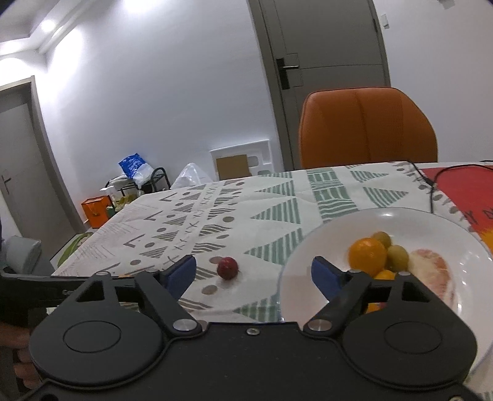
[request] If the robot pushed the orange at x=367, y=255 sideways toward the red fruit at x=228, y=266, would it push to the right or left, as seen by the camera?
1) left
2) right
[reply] 1) left
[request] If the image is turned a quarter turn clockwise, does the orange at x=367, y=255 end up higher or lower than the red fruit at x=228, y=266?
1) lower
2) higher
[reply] 1) lower
